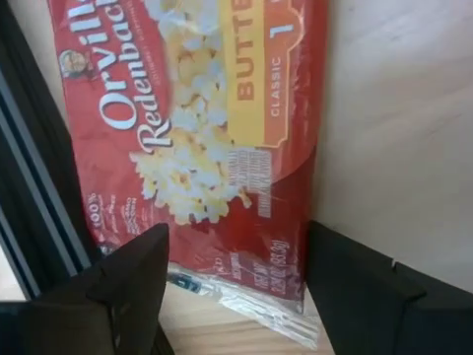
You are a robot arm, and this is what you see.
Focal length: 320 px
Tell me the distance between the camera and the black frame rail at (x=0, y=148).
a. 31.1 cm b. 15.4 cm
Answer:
b.
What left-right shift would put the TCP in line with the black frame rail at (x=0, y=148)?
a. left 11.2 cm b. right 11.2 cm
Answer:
a.
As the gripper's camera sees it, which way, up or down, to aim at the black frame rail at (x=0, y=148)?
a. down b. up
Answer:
b.
